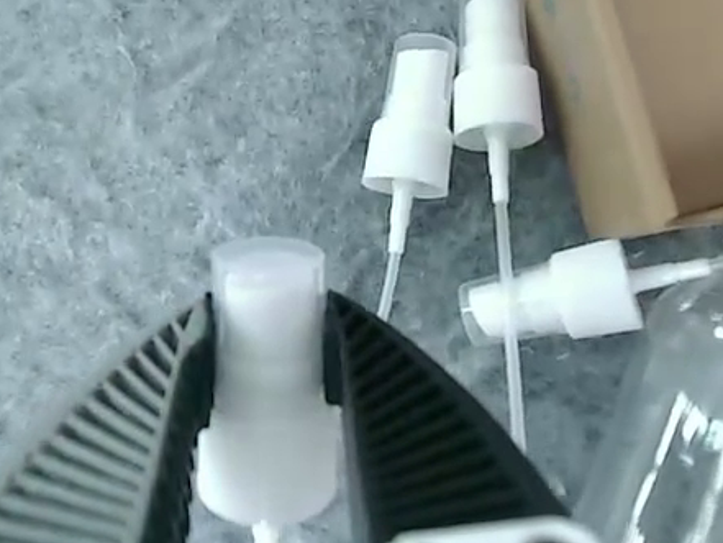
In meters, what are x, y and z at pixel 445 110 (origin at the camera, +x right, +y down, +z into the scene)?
(0.021, -0.040, 0.185)

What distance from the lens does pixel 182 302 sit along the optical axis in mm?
205

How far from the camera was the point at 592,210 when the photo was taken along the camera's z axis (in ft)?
0.631

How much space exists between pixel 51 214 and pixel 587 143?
0.147 m

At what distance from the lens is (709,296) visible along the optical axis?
0.648 feet

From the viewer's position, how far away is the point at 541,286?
18.3 cm

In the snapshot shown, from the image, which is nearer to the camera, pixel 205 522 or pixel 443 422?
pixel 443 422

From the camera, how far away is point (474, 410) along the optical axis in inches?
4.15

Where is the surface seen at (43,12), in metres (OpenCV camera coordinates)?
(-0.093, -0.076, 0.209)

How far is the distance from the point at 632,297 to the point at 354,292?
69mm

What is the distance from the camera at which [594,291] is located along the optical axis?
0.177m

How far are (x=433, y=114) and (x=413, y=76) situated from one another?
0.46 inches

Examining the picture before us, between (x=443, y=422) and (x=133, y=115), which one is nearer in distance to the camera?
(x=443, y=422)

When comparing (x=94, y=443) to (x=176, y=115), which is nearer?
(x=94, y=443)

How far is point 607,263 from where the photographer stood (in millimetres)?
179

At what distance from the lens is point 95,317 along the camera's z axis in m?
0.207

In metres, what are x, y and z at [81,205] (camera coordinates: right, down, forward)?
(-0.081, -0.019, 0.207)

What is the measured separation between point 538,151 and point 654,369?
64 millimetres

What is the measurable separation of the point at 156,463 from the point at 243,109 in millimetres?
133

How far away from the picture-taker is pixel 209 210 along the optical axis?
205 mm

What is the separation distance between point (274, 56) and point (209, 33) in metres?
0.020
